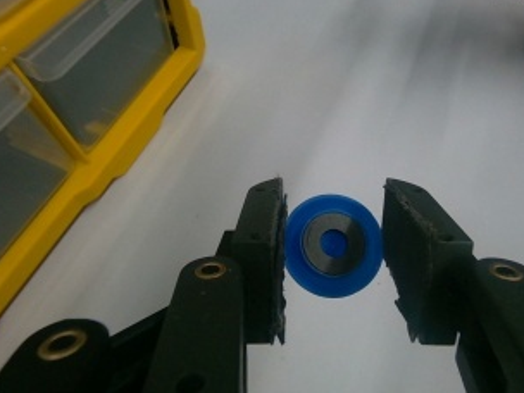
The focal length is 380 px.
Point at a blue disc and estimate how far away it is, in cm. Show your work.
Pixel: (333, 249)
Edges: (333, 195), (333, 297)
Apparent size = 297 − 195 = 102 px
Real size ≈ 2.5 cm
Distance = focal length × real size ÷ apparent size = 380 × 2.5 ÷ 102 = 9.3 cm
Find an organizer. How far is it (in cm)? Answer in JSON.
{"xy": [49, 114], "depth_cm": 19.8}
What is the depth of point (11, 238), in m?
0.21
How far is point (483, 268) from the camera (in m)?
0.07
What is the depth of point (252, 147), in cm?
28.3
